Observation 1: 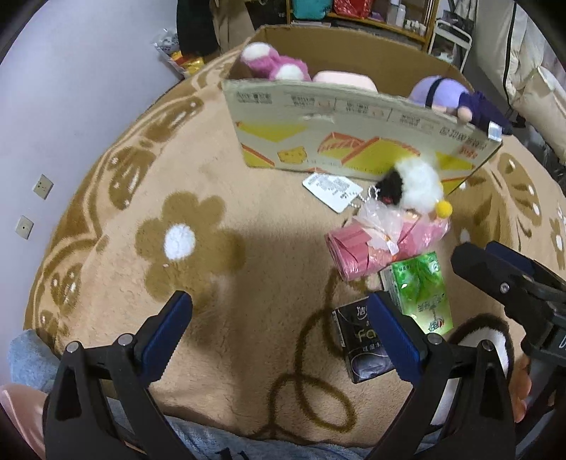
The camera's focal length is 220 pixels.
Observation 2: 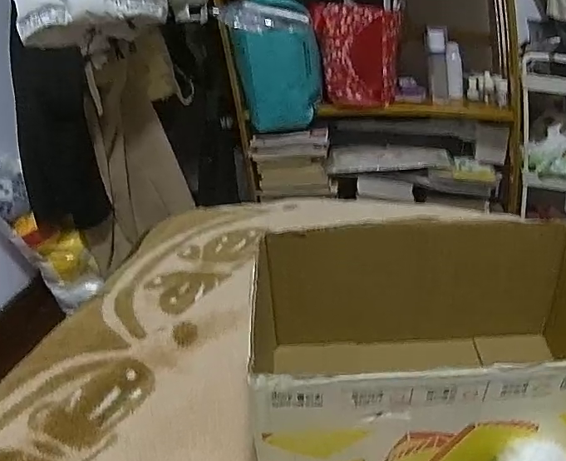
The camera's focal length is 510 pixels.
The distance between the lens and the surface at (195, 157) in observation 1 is 9.2 inches.
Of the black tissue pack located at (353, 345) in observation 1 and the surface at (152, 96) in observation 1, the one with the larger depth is the surface at (152, 96) in observation 1.
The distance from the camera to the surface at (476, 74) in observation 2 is 46.8 inches.
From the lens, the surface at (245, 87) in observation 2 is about 46.7 inches away.
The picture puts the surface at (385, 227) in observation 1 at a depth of 6.7 inches.
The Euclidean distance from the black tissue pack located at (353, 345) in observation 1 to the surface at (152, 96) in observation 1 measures 52.2 inches.
